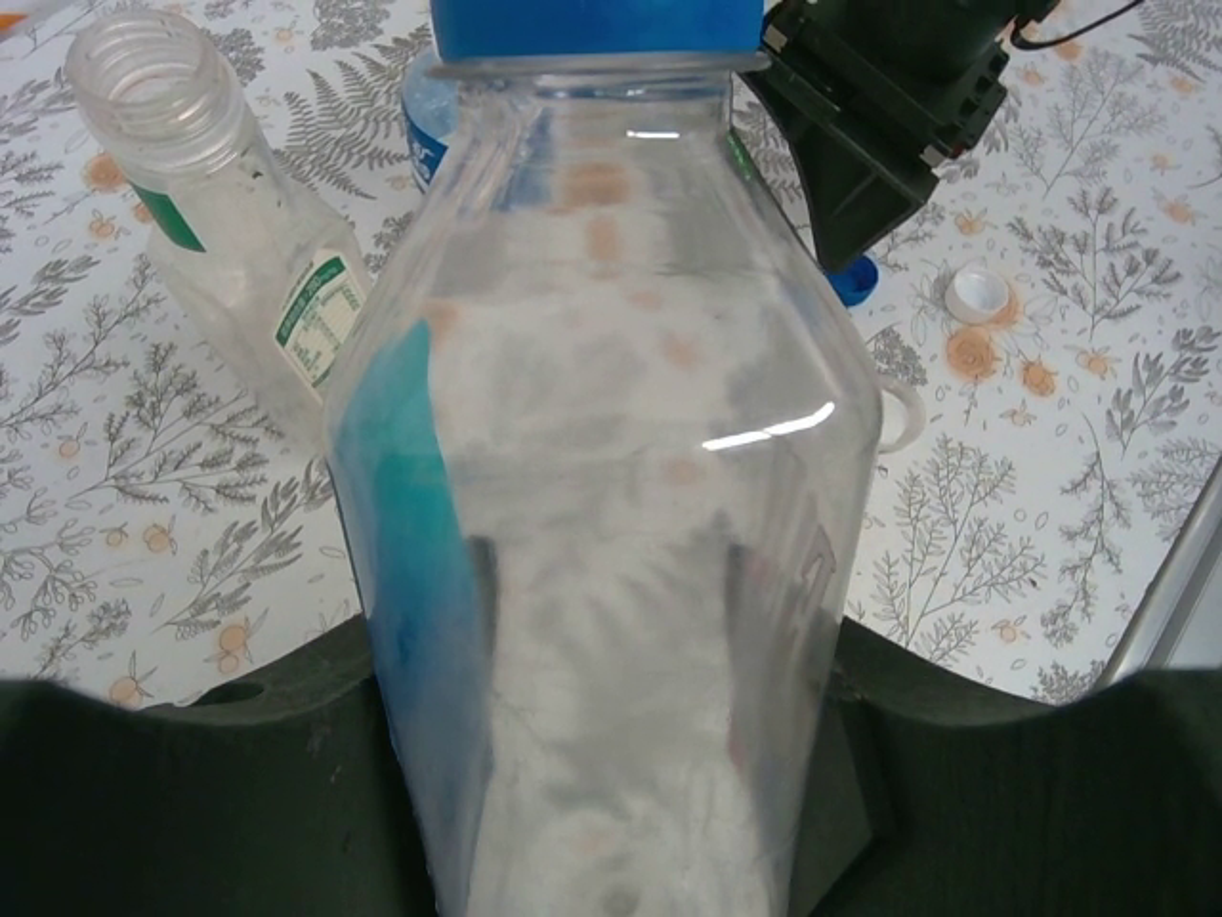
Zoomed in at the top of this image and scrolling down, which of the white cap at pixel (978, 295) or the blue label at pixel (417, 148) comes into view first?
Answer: the blue label
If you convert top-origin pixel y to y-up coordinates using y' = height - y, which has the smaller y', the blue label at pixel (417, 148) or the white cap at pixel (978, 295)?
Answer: the white cap
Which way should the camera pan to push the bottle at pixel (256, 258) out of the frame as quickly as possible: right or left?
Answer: right
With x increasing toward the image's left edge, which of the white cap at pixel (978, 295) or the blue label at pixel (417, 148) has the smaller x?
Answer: the white cap
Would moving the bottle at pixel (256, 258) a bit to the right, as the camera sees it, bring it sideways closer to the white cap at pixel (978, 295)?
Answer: yes
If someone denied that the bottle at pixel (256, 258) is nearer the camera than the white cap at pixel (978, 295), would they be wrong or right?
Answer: wrong
